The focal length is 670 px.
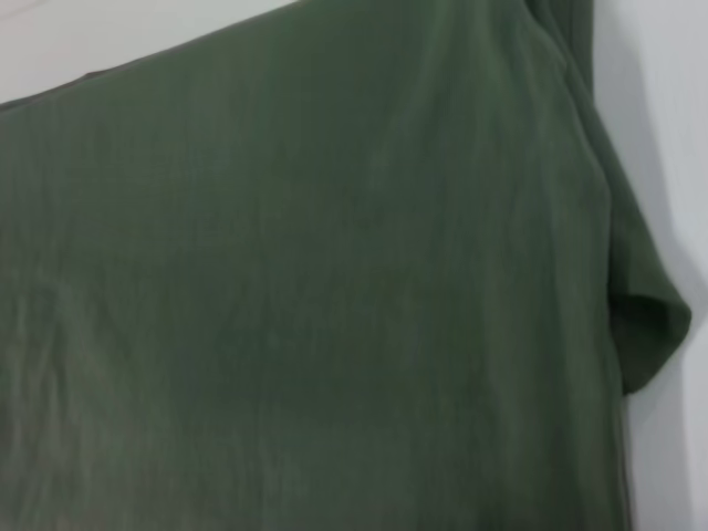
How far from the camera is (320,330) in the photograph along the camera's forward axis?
25.2 centimetres

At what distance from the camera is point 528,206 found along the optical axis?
0.220 metres

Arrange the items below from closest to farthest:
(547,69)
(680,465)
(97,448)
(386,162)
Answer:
(680,465) < (547,69) < (386,162) < (97,448)

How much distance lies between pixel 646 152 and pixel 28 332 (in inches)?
11.42

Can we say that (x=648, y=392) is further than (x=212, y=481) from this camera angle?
No

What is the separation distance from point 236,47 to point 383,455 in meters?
0.196

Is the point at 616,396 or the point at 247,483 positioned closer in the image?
the point at 616,396

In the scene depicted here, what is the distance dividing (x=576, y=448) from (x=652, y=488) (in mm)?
22

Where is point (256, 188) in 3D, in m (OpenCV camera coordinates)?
(-0.045, -0.034, 0.286)

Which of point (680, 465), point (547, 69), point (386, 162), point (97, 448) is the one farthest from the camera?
point (97, 448)

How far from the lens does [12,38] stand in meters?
0.407

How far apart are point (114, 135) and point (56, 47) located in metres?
0.086

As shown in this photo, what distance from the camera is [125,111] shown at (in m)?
0.340

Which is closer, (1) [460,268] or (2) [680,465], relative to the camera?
(2) [680,465]

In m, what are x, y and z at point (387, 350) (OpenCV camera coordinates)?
(0.010, 0.029, 0.236)

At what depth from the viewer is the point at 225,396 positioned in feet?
0.878

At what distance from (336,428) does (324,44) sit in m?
0.157

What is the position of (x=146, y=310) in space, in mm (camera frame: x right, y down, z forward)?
(-95, 19, 299)

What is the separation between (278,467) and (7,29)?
0.331 meters

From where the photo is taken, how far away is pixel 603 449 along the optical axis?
0.198 meters

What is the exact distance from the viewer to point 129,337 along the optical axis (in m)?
0.301

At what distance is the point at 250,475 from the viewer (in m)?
0.253

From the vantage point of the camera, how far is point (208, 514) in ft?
0.848
